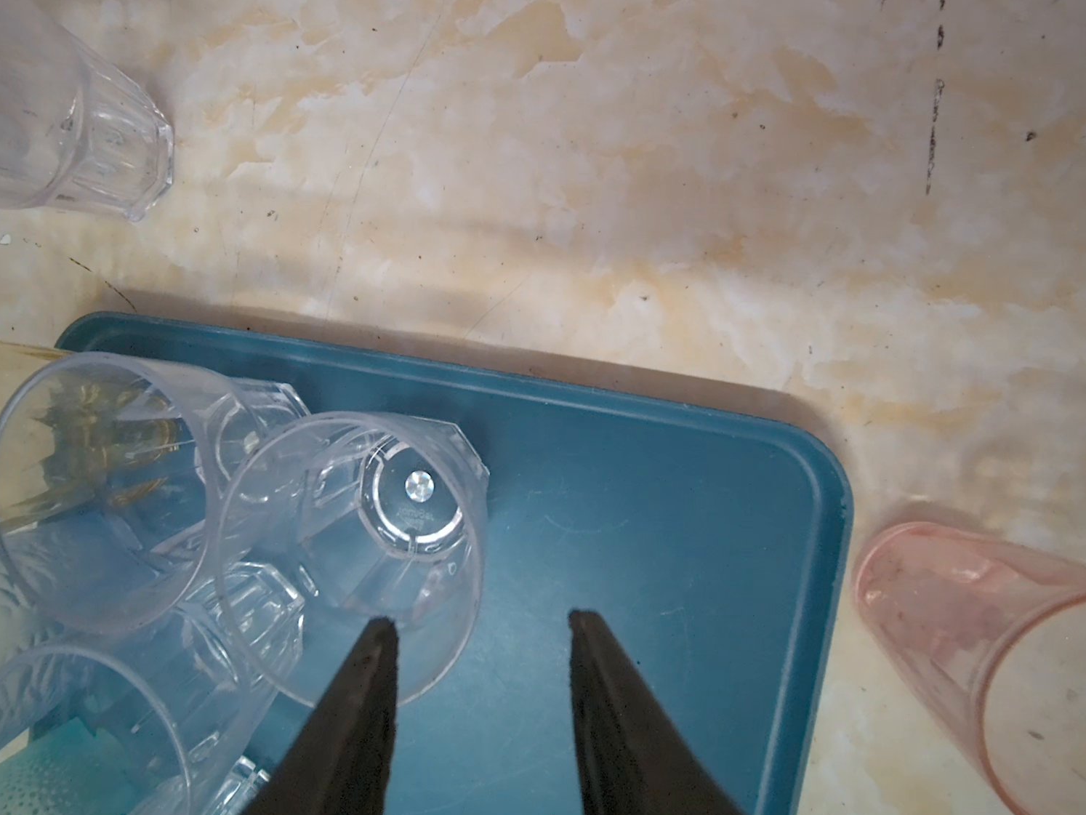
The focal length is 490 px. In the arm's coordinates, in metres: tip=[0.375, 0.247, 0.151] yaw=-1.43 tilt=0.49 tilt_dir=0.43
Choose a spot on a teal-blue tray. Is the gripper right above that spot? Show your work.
Teal-blue tray: at (670, 517)
Spot straight below the gripper: (523, 501)
Offset right in the image ≈ 0.065 m
Offset up in the image ≈ -0.003 m
Image right, in the arm's axes = (cos(yaw), sin(yaw)) = (cos(-1.43), sin(-1.43)) = (0.140, -0.990)
Image up, in the arm's axes = (-sin(yaw), cos(yaw)) = (0.990, 0.140)
Move = offset right × image right + offset up × image up = 0.065 × (0.140, -0.990) + (-0.003) × (0.990, 0.140) = (0.006, -0.065) m
Goal = tip + move = (0.375, 0.247) + (0.006, -0.065) = (0.381, 0.182) m
Length of the move = √(0.006² + (-0.065)²) = 0.065 m
Lined up (within 0.02 m)? 0.065 ≥ 0.02, so no
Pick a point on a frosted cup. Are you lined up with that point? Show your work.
Frosted cup: at (1014, 677)
Spot straight below the gripper: (523, 501)
Offset right in the image ≈ 0.206 m
Offset up in the image ≈ -0.063 m
Image right, in the arm's axes = (cos(yaw), sin(yaw)) = (cos(-1.43), sin(-1.43)) = (0.140, -0.990)
Image up, in the arm's axes = (-sin(yaw), cos(yaw)) = (0.990, 0.140)
Move = offset right × image right + offset up × image up = 0.206 × (0.140, -0.990) + (-0.063) × (0.990, 0.140) = (-0.034, -0.213) m
Goal = tip + move = (0.375, 0.247) + (-0.034, -0.213) = (0.341, 0.034) m
Length of the move = √((-0.034)² + (-0.213)²) = 0.216 m
Lined up (within 0.02 m)? 0.216 ≥ 0.02, so no
